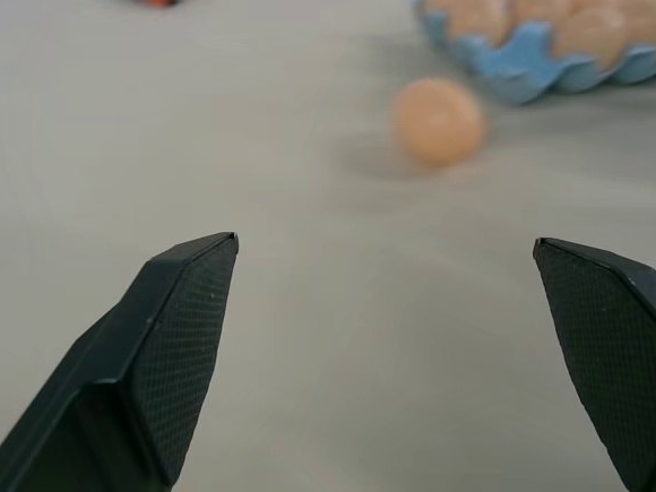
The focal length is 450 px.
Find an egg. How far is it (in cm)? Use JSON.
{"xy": [437, 121], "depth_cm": 21.3}
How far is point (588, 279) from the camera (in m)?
0.081
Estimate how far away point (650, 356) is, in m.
0.065
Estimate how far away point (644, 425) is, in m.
0.065
